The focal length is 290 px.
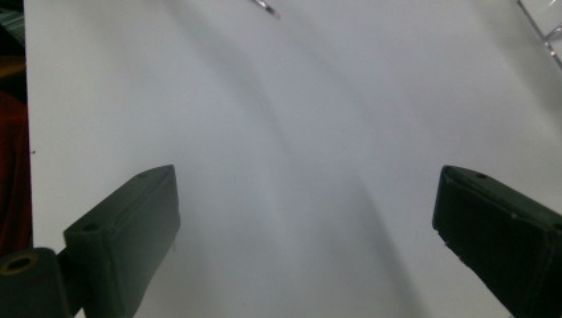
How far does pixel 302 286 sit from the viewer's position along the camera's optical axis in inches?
5.42

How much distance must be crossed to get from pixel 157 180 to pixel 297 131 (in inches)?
3.71

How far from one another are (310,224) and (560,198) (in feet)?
0.396

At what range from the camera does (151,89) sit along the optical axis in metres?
0.178

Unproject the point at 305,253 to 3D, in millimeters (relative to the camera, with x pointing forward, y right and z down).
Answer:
(142, 13, 47)

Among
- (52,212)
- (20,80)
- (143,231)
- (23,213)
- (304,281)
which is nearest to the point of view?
(143,231)

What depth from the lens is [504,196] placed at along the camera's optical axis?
0.071m

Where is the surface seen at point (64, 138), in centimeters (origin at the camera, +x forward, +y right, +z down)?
(17.2, -13.0, -1.3)

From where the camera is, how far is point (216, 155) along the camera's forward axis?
0.529 ft

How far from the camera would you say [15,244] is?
209 mm

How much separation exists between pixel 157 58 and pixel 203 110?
0.051m

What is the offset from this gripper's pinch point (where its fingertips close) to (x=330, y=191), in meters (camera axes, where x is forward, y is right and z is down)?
(0.037, 0.017, 0.008)

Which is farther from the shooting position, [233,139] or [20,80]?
[20,80]

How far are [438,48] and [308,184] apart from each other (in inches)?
4.41

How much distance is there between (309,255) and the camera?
0.464ft

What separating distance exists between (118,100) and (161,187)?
125mm

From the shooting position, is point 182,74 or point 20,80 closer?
point 182,74

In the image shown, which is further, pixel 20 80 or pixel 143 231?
pixel 20 80

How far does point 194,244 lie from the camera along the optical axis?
0.148 m

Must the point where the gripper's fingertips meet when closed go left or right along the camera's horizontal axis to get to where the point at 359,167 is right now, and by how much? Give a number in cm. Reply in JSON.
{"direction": "right", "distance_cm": 3.3}

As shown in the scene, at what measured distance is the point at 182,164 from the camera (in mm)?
161

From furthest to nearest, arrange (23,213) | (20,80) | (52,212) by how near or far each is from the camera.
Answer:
(20,80) > (23,213) > (52,212)

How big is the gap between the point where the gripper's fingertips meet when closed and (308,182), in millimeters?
40

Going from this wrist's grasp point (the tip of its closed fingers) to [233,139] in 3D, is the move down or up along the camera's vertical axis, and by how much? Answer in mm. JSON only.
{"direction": "up", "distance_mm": 19}

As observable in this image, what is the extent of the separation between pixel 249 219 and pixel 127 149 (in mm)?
84

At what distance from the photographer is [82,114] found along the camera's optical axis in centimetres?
17.6

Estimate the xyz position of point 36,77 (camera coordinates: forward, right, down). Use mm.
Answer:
(187, -159, -54)
